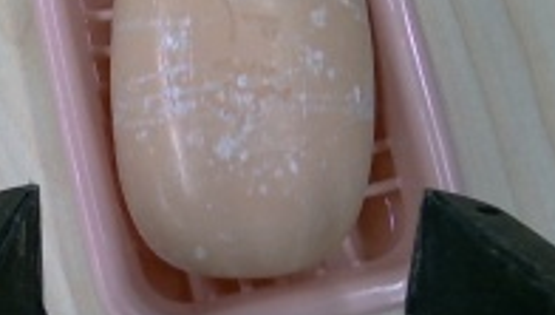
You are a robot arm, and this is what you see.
Find the real distance, not the image one, between the pink rectangular plastic soap dish seen at (55, 26) and the oval peach-coloured soap bar seen at (242, 75). Report lengths in inches.
Answer:
1.8 inches
Depth reading at the pink rectangular plastic soap dish seen at (55, 26)? Report lengths in inches.
Answer:
5.4 inches
What's the depth to the oval peach-coloured soap bar seen at (242, 75)? Report lengths in inches.
Answer:
5.1 inches
how far is the spot at pixel (46, 1) from the spot at pixel (196, 160) in real life
Report lengths in inches.
Answer:
2.1 inches
depth of the spot at pixel (134, 112)
Report lengths in inches.
Answer:
5.1 inches
the depth at the spot at pixel (49, 174)? Report lengths in inches.
Answer:
6.4 inches
What's the depth of the spot at pixel (519, 43) in this frame? Report lengths in inches.
Answer:
7.5 inches
Estimate the distance between the camera and the spot at pixel (46, 1). Report lengths in inches.
Answer:
5.4 inches
